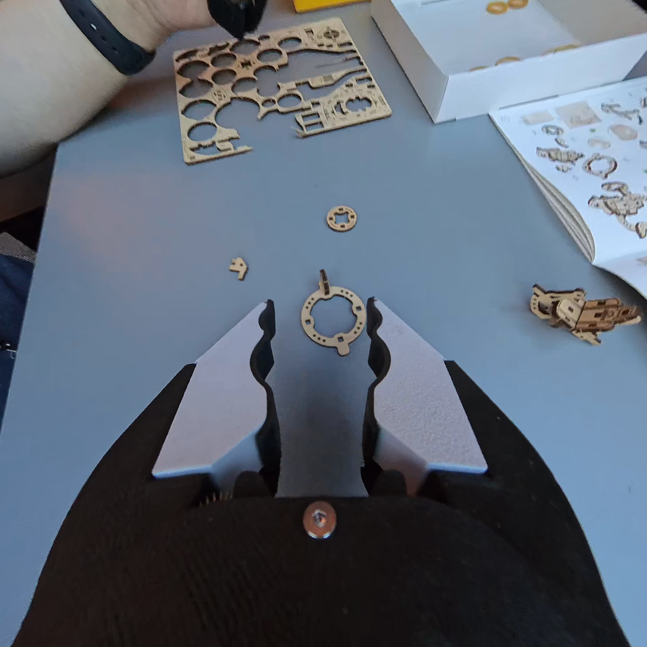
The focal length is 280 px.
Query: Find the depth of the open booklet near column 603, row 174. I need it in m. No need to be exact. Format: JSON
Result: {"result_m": 0.20}
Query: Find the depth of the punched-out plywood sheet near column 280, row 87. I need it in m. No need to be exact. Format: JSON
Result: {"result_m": 0.26}
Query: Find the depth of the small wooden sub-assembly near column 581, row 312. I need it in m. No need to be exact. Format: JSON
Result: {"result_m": 0.15}
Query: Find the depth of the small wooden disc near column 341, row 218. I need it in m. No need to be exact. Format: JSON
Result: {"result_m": 0.21}
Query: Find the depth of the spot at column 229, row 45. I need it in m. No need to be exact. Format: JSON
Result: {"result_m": 0.29}
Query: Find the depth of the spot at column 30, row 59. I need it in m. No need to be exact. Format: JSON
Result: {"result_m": 0.21}
